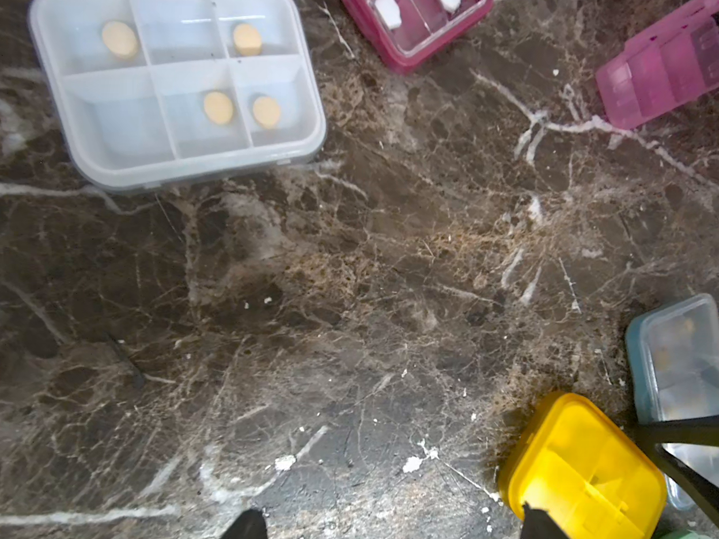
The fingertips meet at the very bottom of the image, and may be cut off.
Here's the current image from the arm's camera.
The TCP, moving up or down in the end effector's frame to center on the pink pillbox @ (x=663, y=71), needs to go 10.5 cm up.
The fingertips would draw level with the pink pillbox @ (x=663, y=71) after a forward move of 19.7 cm.
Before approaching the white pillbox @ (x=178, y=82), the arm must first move 8.1 cm to the left and 9.5 cm up.
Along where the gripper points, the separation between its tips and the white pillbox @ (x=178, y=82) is 10.8 cm.
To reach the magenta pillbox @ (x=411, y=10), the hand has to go right.
